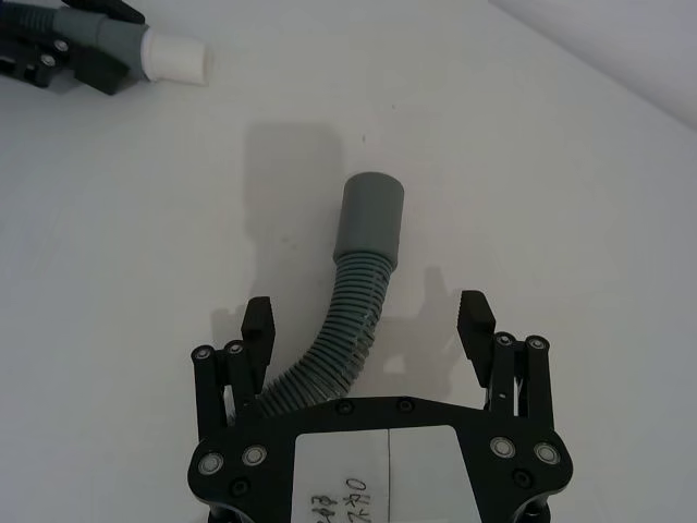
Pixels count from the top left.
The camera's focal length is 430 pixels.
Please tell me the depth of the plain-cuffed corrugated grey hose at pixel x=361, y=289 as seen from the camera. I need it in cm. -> 16.0
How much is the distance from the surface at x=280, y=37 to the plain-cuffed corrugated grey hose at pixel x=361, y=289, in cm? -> 14.2
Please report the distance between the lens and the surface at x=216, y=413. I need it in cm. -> 12.9
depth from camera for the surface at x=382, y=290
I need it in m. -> 0.161
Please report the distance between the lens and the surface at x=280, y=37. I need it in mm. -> 216
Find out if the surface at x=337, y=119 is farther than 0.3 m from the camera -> No
